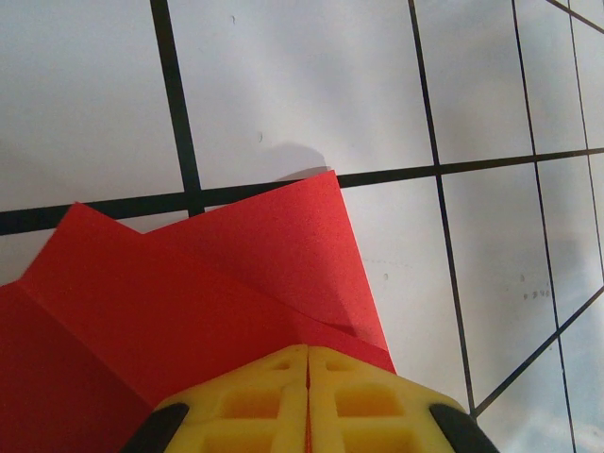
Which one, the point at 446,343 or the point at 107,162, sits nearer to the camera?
the point at 107,162

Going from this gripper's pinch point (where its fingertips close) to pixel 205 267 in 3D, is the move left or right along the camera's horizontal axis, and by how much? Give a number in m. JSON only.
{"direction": "left", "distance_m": 0.022}

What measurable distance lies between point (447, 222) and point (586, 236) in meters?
0.175

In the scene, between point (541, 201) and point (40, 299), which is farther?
point (541, 201)

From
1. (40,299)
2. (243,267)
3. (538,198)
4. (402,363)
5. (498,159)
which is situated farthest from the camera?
(538,198)

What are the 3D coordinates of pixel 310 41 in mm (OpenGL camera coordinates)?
(3, 55, -109)

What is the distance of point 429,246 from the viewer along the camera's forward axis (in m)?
0.138

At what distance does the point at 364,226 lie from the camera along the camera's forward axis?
11.7 centimetres

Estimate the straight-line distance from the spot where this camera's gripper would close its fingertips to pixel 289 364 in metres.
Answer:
0.015

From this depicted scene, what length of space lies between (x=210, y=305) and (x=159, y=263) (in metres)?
0.014

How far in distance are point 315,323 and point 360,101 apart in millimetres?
71

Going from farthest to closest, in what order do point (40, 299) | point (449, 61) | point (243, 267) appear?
point (449, 61)
point (243, 267)
point (40, 299)

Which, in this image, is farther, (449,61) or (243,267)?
(449,61)

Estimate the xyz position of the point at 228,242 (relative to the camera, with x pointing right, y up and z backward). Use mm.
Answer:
(-16, -3, -84)

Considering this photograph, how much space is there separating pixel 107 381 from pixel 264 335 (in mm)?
33

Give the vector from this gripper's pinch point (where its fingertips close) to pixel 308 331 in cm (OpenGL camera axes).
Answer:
(0.1, 0.8, -0.1)

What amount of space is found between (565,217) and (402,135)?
0.165 meters

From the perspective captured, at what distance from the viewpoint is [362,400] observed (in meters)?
0.073

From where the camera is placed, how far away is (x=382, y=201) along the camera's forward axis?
0.124m

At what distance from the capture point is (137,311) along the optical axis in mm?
71

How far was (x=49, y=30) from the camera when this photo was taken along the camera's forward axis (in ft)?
0.225

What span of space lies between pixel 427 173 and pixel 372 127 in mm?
33

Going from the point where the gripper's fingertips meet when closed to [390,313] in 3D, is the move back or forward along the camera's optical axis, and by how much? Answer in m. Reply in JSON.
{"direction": "forward", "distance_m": 0.029}

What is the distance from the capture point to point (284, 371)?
7.7 centimetres

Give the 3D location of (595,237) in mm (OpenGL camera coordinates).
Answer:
(214, -6, -267)

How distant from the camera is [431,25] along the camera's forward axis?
0.150m

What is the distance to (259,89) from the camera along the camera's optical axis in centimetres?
9.7
